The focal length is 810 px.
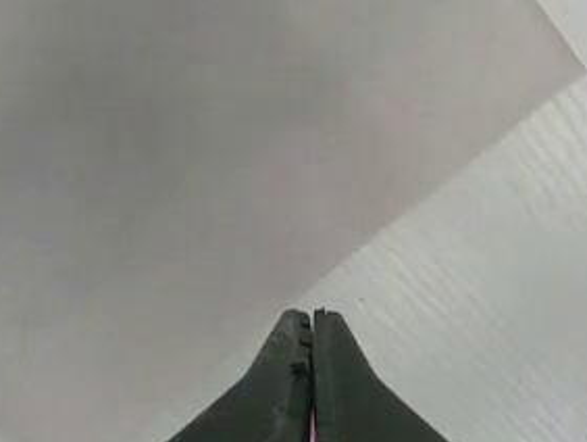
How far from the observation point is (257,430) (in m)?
0.090

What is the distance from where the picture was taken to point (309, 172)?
222mm

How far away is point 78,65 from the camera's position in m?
0.213

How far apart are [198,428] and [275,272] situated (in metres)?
0.139

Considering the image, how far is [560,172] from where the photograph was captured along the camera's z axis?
224 millimetres

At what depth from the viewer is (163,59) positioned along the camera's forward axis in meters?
0.213

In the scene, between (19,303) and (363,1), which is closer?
(363,1)

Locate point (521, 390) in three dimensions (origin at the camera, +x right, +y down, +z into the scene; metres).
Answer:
(0.070, 0.052, 0.244)

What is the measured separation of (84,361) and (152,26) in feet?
0.322

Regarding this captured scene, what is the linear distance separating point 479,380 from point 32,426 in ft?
0.443

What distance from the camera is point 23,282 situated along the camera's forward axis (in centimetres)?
23.0

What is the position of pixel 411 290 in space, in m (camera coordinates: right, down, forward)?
(0.034, 0.020, 0.233)

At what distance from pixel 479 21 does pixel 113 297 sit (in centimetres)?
12.6

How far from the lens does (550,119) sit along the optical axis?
0.720 ft

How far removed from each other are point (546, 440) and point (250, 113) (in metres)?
0.137

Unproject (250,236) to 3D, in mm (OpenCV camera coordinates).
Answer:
(-12, 4, 227)

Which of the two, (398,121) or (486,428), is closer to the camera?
(398,121)

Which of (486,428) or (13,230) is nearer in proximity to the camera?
(13,230)

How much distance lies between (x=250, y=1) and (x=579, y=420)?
15.9 centimetres

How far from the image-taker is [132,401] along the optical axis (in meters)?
0.241

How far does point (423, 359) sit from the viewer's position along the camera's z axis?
24.0 centimetres
